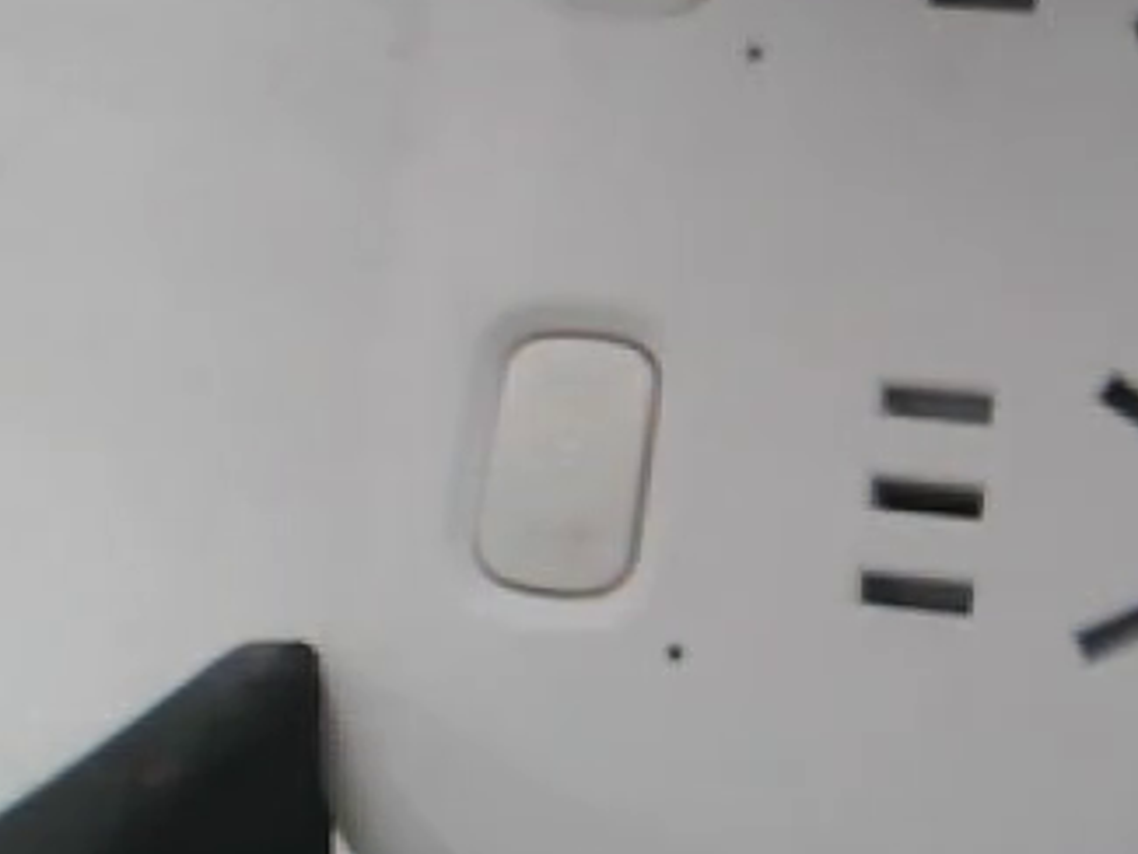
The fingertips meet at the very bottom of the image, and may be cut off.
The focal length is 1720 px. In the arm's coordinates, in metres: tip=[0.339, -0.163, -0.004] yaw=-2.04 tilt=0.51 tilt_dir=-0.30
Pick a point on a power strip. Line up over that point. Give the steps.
Power strip: pixel (905, 768)
Where the gripper would land: (850, 833)
Error right in the picture ≈ 0.004 m
Error up in the picture ≈ 0.004 m
Picture right, in the arm's axes = (cos(yaw), sin(yaw)) = (cos(-2.04), sin(-2.04)) = (-0.452, -0.892)
Picture up, in the arm's axes = (-sin(yaw), cos(yaw)) = (0.892, -0.452)
Move = error right × picture right + error up × picture up = 0.004 × (-0.452, -0.892) + 0.004 × (0.892, -0.452) = (0.002, -0.005) m
New position = tip + move = (0.339, -0.163) + (0.002, -0.005) = (0.341, -0.168) m
Length of the move = √(0.002² + (-0.005)²) = 0.005 m
Already lined up (within 0.02 m)? 0.005 < 0.02, so yes
